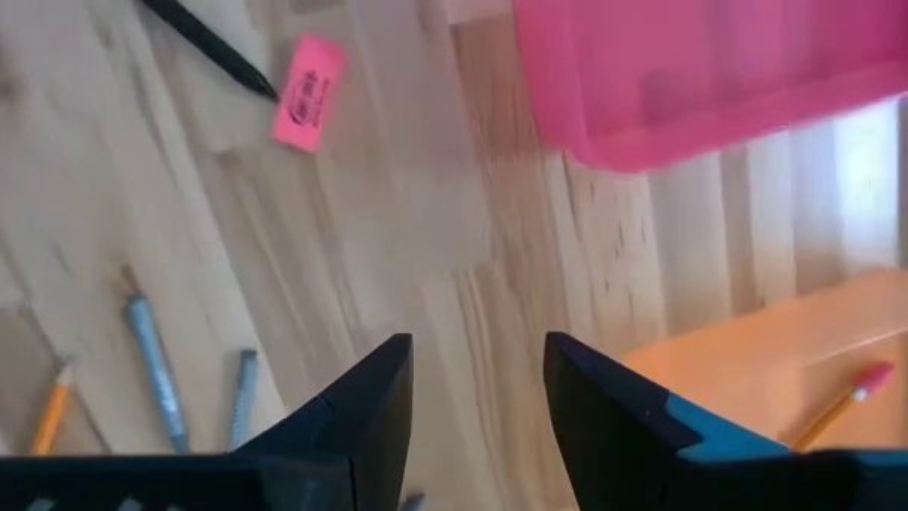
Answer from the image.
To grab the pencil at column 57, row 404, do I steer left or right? Left.
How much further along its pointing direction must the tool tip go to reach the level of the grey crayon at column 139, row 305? 11.4 cm.
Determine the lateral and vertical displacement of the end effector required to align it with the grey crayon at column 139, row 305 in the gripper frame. Left by 15.5 cm; down by 4.1 cm.
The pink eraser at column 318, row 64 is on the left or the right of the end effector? Left.
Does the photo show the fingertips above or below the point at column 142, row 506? Above.
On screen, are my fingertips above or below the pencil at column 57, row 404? Above.
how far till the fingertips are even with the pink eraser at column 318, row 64 14.3 cm.
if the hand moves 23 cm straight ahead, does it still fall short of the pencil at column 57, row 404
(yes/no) No.
